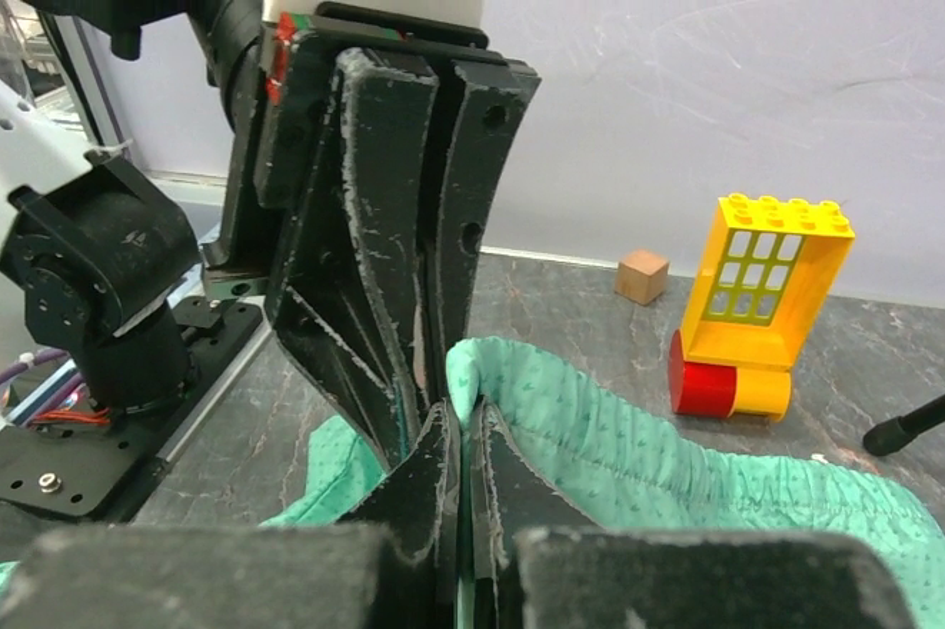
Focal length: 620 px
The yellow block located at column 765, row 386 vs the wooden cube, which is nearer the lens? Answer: The yellow block.
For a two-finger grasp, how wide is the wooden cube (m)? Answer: 0.041 m.
